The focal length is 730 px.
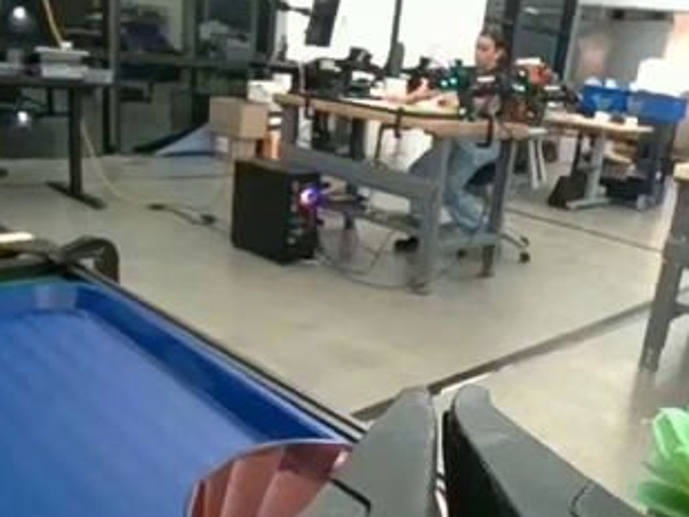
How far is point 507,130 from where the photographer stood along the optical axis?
141.52 inches

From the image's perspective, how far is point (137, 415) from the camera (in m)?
0.517

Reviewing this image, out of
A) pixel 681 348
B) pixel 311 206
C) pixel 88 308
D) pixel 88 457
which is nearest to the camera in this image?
pixel 88 457

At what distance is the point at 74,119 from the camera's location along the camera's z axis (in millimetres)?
4782

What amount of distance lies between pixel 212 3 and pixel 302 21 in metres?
0.948

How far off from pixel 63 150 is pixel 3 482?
5.038 metres

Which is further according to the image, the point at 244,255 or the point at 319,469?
the point at 244,255

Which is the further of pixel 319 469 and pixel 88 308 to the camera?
pixel 88 308

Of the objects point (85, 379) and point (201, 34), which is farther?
point (201, 34)

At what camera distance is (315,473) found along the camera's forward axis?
0.926 feet

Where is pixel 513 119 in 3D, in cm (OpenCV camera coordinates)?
(85.9, -69.9, 368.3)

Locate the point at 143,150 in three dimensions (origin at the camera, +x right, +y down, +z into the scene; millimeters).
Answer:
(-1503, -806, 5645)

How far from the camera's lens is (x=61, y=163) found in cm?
511.3

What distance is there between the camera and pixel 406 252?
161.33 inches

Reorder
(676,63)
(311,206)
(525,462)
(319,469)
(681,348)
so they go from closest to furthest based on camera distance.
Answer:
(525,462)
(319,469)
(681,348)
(311,206)
(676,63)

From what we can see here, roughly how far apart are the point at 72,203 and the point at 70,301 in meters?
4.010

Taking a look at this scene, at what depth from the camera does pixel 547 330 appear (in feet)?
10.456

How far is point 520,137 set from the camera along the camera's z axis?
12.352ft

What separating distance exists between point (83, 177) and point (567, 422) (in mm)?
3851

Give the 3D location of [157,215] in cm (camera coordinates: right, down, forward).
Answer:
(-111.0, -25.3, 443.8)

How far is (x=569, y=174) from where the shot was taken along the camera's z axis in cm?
556.9

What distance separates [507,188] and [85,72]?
2664 mm

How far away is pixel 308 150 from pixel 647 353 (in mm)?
2139
